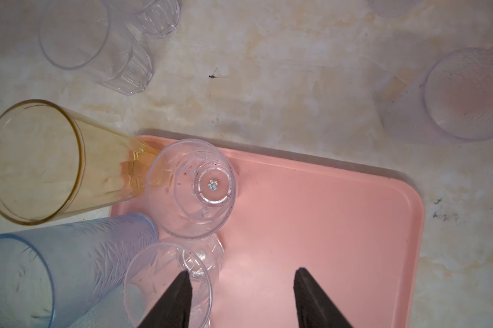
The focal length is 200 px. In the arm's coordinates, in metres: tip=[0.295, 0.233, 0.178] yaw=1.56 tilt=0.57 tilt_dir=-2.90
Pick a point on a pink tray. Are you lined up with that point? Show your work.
Pink tray: pixel (339, 223)
Spot straight below the gripper: (260, 221)
Gap right in the image ≈ 0.095 m
Gap up in the image ≈ 0.000 m
Image right, in the arm's axes = (cos(yaw), sin(yaw)) = (cos(1.56), sin(1.56)) = (0.011, 1.000)
Image up, in the arm's axes = (-sin(yaw), cos(yaw)) = (-1.000, 0.011)
Move = gap right × image right + gap up × image up = 0.095 × (0.011, 1.000) + 0.000 × (-1.000, 0.011) = (0.001, 0.095) m
Target = tip + move = (0.295, 0.233) + (0.001, 0.095) = (0.296, 0.328) m
Length of the move = √(0.001² + 0.095²) = 0.095 m
Lined up (within 0.02 m)? 0.095 ≥ 0.02, so no
